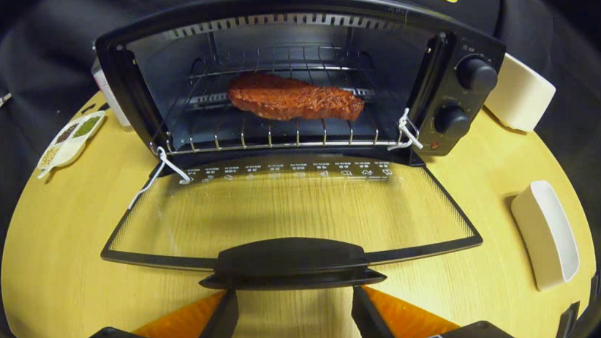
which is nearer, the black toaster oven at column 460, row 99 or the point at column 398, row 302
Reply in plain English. The point at column 398, row 302, by the look of it.
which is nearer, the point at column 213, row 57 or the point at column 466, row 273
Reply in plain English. The point at column 466, row 273, by the look of it.
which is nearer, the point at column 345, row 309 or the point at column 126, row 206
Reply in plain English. The point at column 345, row 309, by the look of it.
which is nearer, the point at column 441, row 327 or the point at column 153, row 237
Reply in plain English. The point at column 441, row 327, by the look of it.
